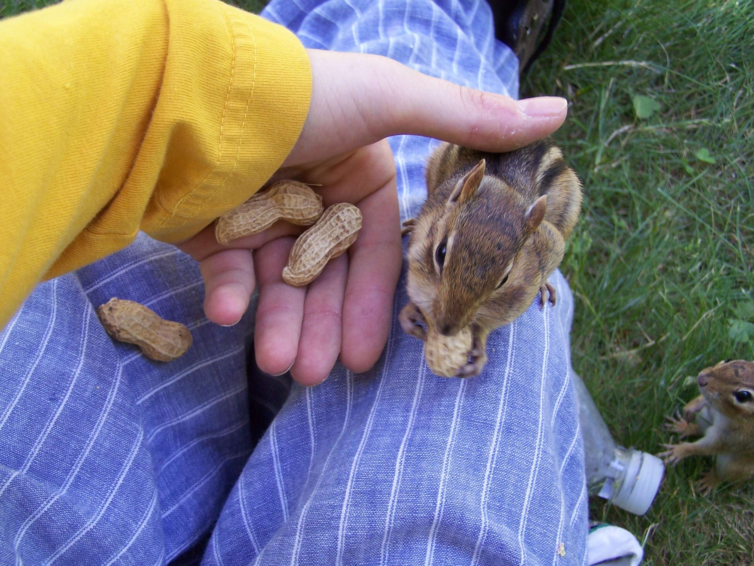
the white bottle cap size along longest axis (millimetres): 28
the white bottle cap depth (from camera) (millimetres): 418
